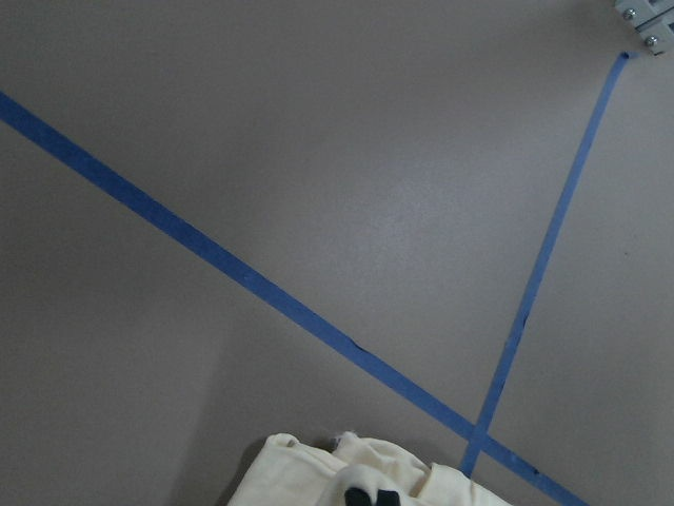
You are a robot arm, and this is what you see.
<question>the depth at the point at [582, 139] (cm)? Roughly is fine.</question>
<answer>About 38 centimeters.</answer>
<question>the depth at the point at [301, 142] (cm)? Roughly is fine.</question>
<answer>About 27 centimeters.</answer>
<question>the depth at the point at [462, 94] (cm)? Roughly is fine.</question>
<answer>About 33 centimeters.</answer>
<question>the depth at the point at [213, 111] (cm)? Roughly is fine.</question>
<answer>About 25 centimeters.</answer>
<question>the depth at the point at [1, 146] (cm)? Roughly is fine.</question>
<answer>About 20 centimeters.</answer>
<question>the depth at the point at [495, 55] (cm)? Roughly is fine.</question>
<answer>About 35 centimeters.</answer>
